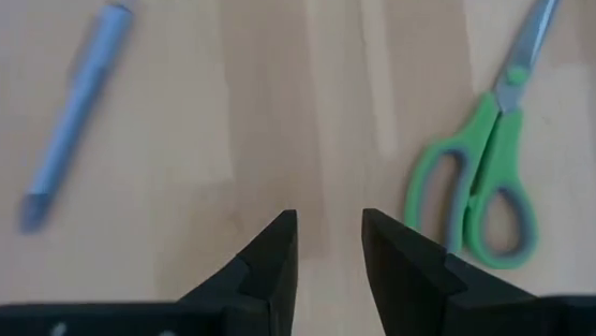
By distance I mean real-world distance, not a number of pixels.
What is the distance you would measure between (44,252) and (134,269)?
50 mm

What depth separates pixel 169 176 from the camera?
19.4 centimetres

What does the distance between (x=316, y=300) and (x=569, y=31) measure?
21.3cm

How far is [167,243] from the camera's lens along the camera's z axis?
193mm

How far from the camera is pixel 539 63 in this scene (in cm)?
20.3

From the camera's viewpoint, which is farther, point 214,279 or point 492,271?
point 492,271

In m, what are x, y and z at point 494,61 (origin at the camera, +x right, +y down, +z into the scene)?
(0.113, -0.061, 0.202)

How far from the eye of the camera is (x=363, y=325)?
193 millimetres

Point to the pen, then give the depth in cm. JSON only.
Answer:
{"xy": [76, 113], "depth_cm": 18.8}

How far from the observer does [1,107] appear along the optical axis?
0.633 ft

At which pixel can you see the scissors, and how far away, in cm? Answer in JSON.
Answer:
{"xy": [485, 181], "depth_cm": 19.0}

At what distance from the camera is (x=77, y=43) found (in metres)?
0.196

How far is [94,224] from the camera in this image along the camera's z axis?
19.2 centimetres

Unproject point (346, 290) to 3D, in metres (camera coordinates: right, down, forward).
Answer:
(0.027, 0.067, 0.194)

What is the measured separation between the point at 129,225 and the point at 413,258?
16.6 centimetres

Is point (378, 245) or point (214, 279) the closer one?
point (214, 279)

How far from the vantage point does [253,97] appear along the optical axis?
0.648 feet

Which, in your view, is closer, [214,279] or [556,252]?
[214,279]

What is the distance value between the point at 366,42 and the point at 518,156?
108 mm
